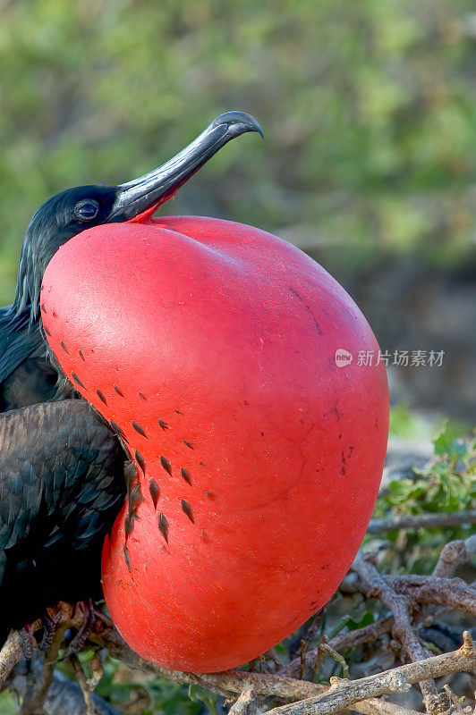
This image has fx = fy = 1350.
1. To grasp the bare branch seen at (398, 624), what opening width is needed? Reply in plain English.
The bare branch seen at (398, 624): about 1.2 centimeters.
